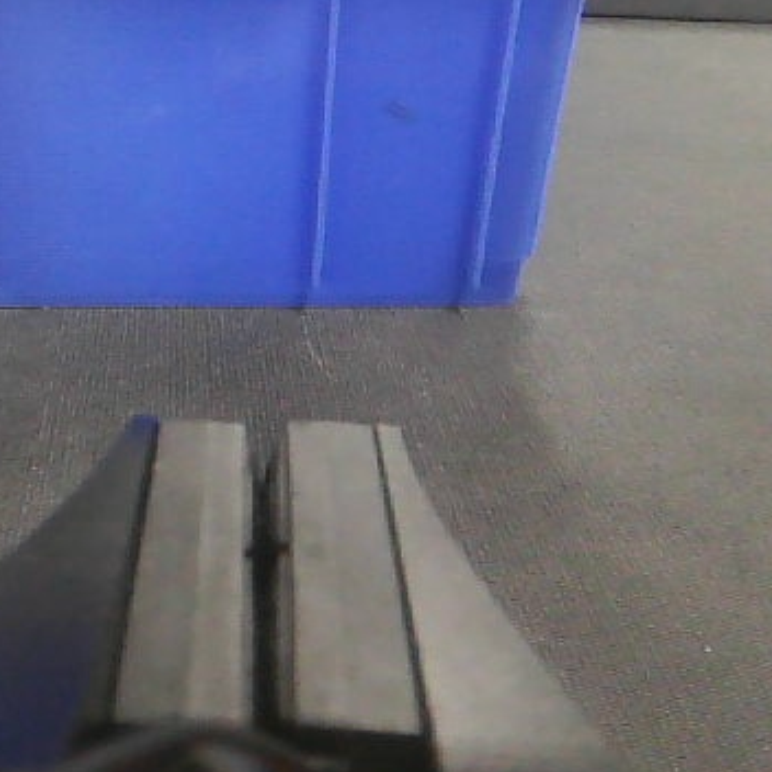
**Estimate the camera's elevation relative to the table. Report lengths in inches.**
8.2

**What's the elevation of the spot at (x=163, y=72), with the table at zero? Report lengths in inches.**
4.0

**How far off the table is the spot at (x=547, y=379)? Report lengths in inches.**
0.0

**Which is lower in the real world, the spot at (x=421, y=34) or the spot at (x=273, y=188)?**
spot at (x=273, y=188)

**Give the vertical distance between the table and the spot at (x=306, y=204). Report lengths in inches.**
1.9

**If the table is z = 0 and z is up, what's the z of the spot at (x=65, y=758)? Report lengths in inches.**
6.2

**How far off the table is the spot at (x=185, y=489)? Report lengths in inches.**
5.7

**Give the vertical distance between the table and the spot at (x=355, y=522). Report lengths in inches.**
5.7

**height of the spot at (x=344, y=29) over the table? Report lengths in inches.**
4.7

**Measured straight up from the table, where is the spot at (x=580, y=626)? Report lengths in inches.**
0.0

